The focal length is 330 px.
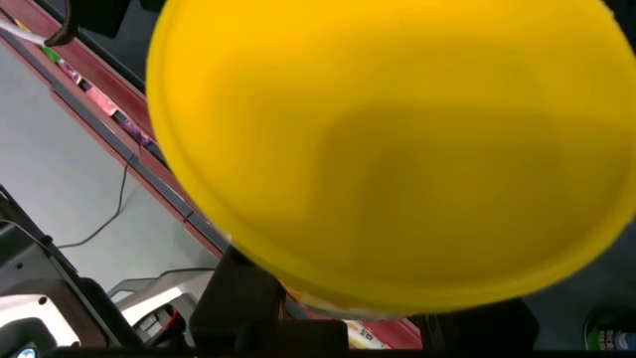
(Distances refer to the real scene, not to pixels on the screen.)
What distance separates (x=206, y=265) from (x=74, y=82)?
66.2cm

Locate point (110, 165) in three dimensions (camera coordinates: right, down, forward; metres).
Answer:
(-0.771, -0.053, 1.199)

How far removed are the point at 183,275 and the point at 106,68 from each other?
918mm

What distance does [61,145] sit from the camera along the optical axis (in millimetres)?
1221

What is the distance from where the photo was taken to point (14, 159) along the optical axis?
1205 millimetres

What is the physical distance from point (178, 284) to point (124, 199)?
0.385 m

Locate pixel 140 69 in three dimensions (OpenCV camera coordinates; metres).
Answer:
(-0.184, -0.114, 0.333)

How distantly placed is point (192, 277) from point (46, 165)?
28.04 inches

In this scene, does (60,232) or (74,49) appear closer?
(74,49)

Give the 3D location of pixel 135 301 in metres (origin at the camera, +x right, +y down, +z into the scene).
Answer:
(-0.575, 0.384, 1.017)

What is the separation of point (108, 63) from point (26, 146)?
49.51 inches

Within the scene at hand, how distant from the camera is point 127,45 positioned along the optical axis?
0.346m

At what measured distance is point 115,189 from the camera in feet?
3.865

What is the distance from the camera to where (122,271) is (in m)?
1.122

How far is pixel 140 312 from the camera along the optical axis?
39.22 inches

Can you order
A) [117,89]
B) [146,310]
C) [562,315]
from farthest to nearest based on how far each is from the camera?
[146,310]
[117,89]
[562,315]

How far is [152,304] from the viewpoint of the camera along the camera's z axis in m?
1.003

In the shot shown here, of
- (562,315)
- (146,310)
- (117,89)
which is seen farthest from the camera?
(146,310)

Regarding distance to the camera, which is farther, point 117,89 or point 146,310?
point 146,310

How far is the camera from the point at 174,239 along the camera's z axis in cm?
114.3

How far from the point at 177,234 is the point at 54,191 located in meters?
0.489

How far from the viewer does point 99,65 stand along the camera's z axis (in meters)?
0.335

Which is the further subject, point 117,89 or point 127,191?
point 127,191
